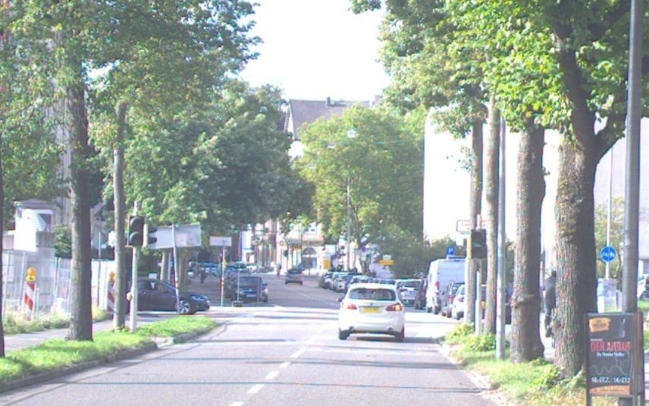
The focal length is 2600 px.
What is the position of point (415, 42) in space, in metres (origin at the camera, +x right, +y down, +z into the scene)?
(2.36, -4.12, 66.98)

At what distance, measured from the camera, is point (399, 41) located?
66.8m

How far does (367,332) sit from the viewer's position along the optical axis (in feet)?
232

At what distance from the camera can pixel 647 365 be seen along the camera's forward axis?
27.6 m

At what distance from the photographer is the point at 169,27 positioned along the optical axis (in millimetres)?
51851

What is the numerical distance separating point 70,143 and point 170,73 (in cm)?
822

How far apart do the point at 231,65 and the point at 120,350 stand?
24.9ft

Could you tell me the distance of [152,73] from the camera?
190 feet

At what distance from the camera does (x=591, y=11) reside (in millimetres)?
32259

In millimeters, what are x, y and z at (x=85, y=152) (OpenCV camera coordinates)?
(-4643, -981, 50832)

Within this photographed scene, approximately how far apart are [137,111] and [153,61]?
6.06 feet

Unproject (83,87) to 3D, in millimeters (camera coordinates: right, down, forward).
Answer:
(-4692, -2229, 50907)

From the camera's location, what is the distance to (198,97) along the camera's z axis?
5402cm

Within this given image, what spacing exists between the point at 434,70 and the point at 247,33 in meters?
14.3

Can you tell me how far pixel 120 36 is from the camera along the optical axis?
1975 inches

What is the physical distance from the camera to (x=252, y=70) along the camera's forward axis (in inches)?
2131
